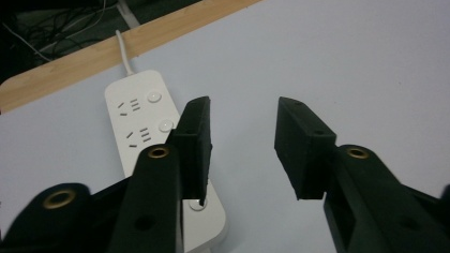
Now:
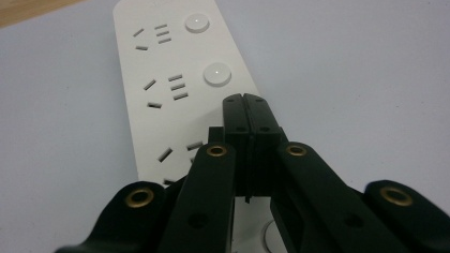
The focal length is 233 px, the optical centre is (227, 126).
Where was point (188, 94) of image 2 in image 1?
[151, 138]
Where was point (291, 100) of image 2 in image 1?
[213, 133]
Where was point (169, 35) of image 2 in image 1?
[139, 105]
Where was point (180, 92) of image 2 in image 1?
[146, 137]
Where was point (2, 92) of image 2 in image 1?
[32, 148]
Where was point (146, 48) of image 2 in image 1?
[126, 114]
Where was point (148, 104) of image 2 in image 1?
[129, 145]
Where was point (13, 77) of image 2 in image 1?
[38, 137]
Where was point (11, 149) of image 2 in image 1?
[44, 182]
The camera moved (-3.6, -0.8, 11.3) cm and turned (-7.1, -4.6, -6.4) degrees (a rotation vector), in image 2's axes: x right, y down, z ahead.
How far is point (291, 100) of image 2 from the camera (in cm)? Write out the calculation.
Same point in image 1: (213, 133)
Lens distortion: small
Without the rotation = (213, 133) rotated by (7.1, 4.6, 6.4) degrees = (233, 104)
Parallax in x = 233 − 291 = -58 px
Pixels from centre = 233 − 227 = 6 px
Depth = (focal length × move right − pixels from centre × move ahead) / parallax = (233 × (-3.6) − 6 × 11.3) / (-58) = (-838.8 − 67.8) / (-58) = -906.6 / (-58) = 15.6 cm
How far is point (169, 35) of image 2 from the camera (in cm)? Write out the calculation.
Same point in image 1: (139, 105)
Lens distortion: small
Without the rotation = (139, 105) rotated by (7.1, 4.6, 6.4) degrees = (163, 68)
Parallax in y = 68 − 35 = 33 px
Pixels from centre = 68 − 126 = -58 px
Depth = (focal length × move down − pixels from centre × move ahead) / parallax = (233 × (-0.8) − (-58) × 11.3) / 33 = (-186.4 − (-655.4)) / 33 = 469 / 33 = 14.2 cm
